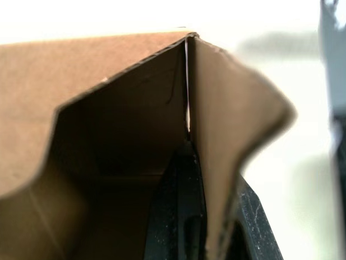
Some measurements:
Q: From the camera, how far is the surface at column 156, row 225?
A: 5.6 centimeters
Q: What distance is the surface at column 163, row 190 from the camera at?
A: 6.3 centimeters
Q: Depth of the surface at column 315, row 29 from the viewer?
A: 29.6 centimeters
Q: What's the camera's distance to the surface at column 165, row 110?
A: 9.5 centimeters
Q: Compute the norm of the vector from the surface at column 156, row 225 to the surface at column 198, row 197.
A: 1.4 centimeters
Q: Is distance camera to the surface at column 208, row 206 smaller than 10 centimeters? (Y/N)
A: Y
